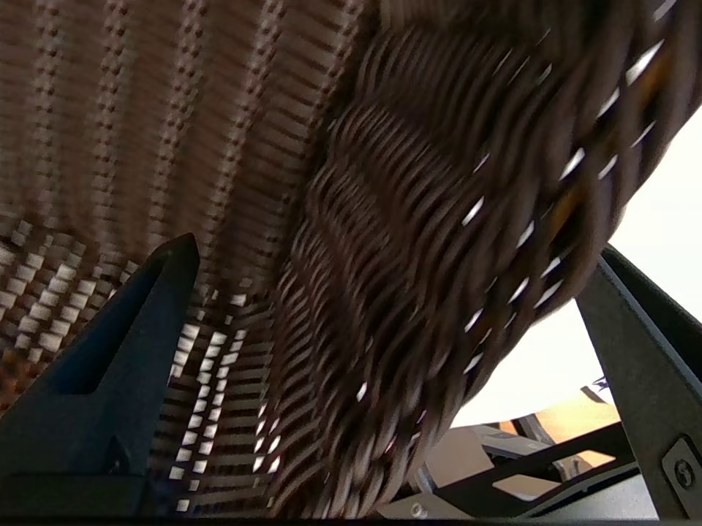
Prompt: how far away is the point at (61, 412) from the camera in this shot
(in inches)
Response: about 2.8 in

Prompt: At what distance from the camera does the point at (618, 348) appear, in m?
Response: about 0.101 m

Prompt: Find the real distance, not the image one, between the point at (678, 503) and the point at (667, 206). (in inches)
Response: about 6.6 in

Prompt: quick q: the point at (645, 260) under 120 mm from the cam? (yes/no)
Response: no

